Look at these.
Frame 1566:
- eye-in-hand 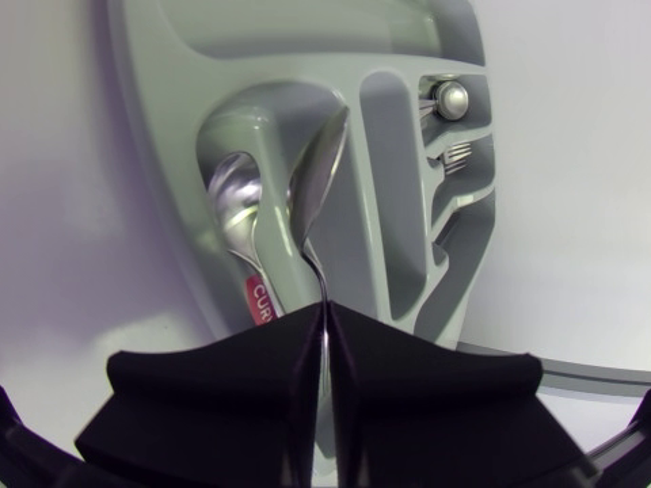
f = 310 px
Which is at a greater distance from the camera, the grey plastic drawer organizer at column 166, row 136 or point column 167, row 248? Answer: That's point column 167, row 248.
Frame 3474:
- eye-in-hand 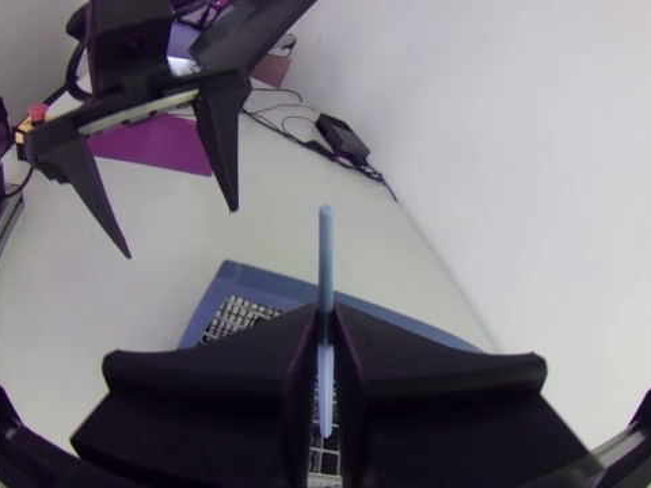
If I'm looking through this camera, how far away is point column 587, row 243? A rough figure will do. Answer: It's roughly 448mm from the lens.
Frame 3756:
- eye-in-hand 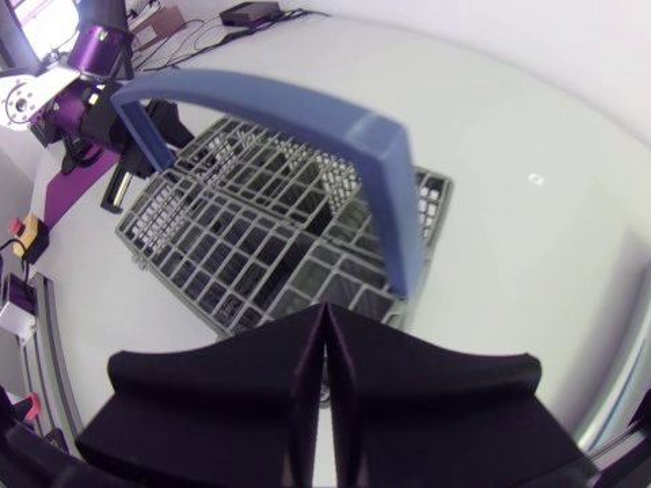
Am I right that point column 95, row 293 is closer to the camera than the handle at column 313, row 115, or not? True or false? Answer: false
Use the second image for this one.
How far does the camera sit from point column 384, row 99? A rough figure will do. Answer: Roughly 1023mm.
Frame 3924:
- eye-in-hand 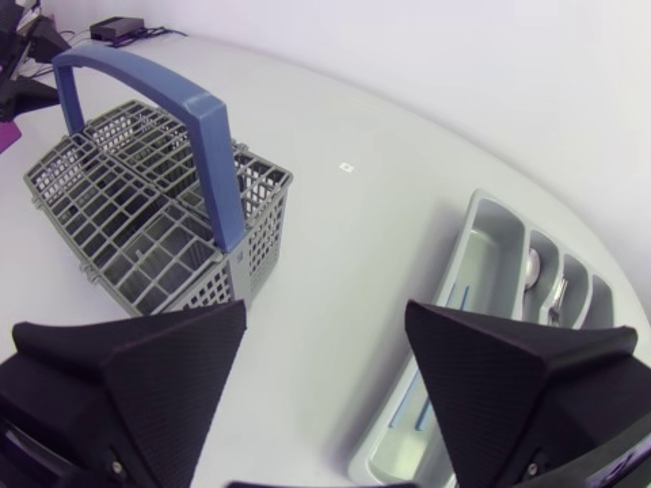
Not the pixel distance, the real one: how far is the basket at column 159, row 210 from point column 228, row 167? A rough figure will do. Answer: I'd say 78mm.
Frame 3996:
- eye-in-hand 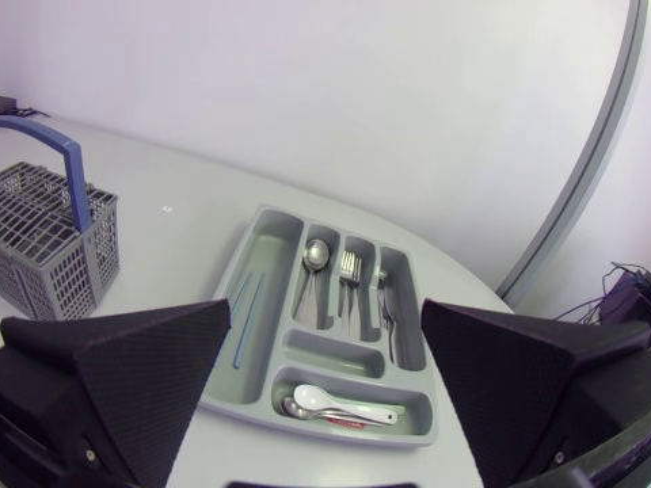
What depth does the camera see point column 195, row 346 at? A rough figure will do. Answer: Depth: 74mm.
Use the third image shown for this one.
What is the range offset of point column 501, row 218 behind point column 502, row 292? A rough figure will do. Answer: Depth difference is 38mm.
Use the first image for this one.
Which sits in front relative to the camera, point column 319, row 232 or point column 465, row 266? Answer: Closer: point column 319, row 232
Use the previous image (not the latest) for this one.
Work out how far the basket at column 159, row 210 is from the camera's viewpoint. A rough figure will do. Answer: That's 183mm.
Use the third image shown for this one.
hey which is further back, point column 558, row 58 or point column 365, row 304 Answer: The more distant is point column 558, row 58.
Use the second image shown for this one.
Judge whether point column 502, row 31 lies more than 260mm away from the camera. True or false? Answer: true
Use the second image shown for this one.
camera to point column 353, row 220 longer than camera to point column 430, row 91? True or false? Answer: false
